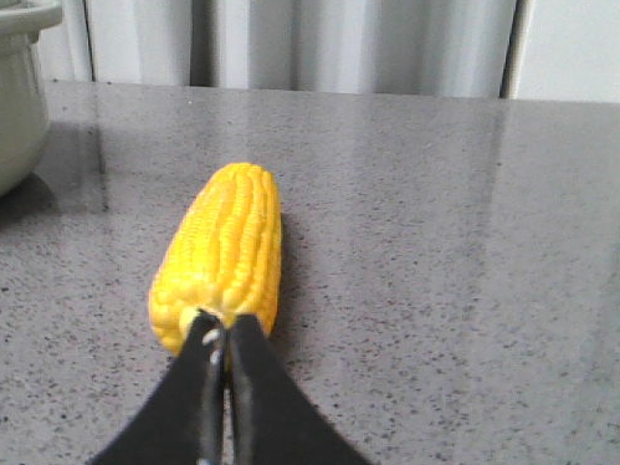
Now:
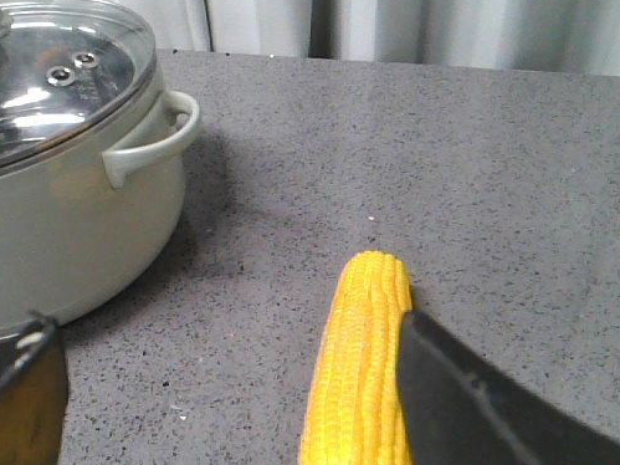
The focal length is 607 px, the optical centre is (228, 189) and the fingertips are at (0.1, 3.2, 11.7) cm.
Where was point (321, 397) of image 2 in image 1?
[178, 239]
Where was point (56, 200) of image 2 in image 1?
out of view
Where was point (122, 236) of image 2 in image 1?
out of view
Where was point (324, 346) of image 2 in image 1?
[186, 215]
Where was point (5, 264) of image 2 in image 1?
out of view
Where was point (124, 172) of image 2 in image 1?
out of view
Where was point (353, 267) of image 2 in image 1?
[220, 171]
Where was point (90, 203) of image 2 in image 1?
out of view
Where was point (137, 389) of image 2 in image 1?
out of view
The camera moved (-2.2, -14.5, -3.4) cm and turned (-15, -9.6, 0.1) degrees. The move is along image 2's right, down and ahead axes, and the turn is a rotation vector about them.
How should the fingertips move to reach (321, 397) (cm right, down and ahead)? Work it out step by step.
Same point in image 1: (178, 239)
Lens distortion: small
Corrected for the turn = (178, 239) rotated by (15, 9.6, -0.1) degrees = (280, 78)
Disparity in y = 78 - 397 = -319 px
Pixels from centre = 78 - 189 = -111 px
Depth = (focal length * move down - pixels from centre * move ahead) / disparity = (607 * (-14.5) - (-111) * (-3.4)) / (-319) = (-8801.5 - 377.4) / (-319) = -9178.9 / (-319) = 28.8 cm
Right of the camera = (x - centre x) * depth / focal length = (321 - 228) * 28.8 / 607 = 4.4 cm
Down from the camera = (y - centre y) * depth / focal length = (397 - 189) * 28.8 / 607 = 9.9 cm
Offset = (right, down, depth) - fingertips = (4.4, 9.9, 28.8) - (0.1, 3.2, 11.7) = (4.3, 6.7, 17.1) cm
Would closing now pinch that exact spot? no
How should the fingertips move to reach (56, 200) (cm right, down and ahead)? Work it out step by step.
Same point in image 1: out of view, so can't triangulate
Depth by eye ≈ 32.1 cm
Right of the camera = (x - centre x) * depth / focal length = (56 - 228) * 32.1 / 607 = -9.1 cm
Down from the camera = (y - centre y) * depth / focal length = (200 - 189) * 32.1 / 607 = 0.6 cm
Offset = (right, down, depth) - fingertips = (-9.1, 0.6, 32.1) - (0.1, 3.2, 11.7) = (-9.2, -2.6, 20.4) cm
Would closing now pinch that exact spot? no
